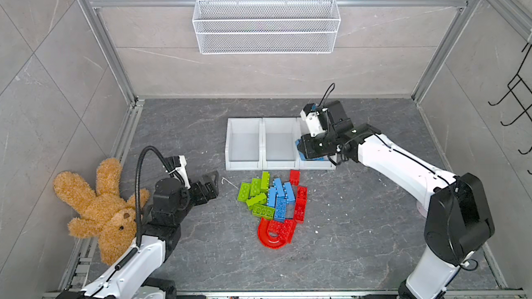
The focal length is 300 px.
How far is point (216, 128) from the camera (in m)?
1.137
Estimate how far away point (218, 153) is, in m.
1.061
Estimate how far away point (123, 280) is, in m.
0.483
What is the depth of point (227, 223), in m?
0.902
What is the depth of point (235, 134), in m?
1.110
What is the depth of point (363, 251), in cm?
84.8
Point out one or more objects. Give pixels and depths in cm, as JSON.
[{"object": "long red lego brick", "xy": [301, 196], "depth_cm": 92.0}, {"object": "small red lego brick", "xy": [294, 175], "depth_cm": 98.3}, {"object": "red lego brick on arch", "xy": [286, 229], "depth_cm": 85.7}, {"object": "green lego brick", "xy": [244, 188], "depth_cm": 97.0}, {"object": "red arch lego piece", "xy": [276, 243], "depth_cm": 86.2}, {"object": "brown teddy bear", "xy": [108, 218], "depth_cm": 82.3}]
